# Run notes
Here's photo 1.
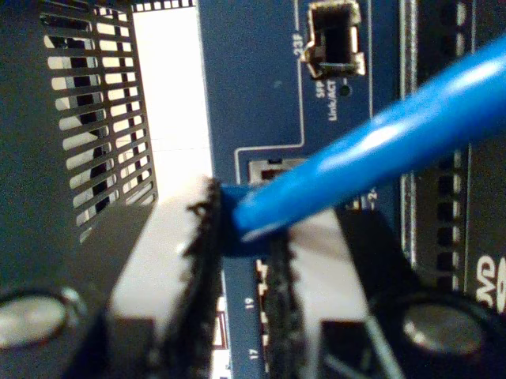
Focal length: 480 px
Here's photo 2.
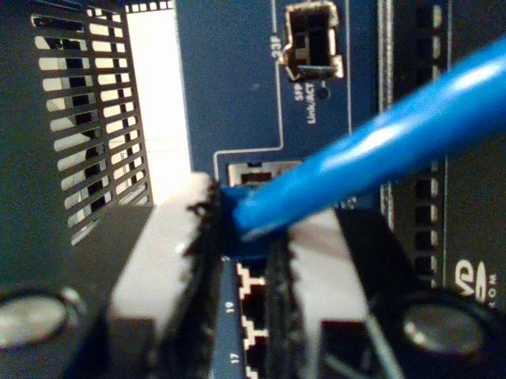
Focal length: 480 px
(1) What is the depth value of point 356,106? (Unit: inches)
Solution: 4.4 in
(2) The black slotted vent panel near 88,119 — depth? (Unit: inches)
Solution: 16.4 in
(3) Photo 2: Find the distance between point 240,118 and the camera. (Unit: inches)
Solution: 4.5 in
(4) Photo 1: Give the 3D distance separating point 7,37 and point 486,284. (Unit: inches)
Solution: 12.2 in
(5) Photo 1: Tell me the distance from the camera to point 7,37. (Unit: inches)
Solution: 12.0 in
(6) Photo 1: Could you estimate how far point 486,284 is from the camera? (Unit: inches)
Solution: 4.3 in
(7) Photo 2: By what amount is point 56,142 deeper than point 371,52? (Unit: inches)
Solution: 9.9 in
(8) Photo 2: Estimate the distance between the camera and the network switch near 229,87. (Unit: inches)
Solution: 4.5 in
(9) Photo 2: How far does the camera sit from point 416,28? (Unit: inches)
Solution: 3.8 in
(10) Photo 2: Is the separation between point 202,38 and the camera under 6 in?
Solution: yes
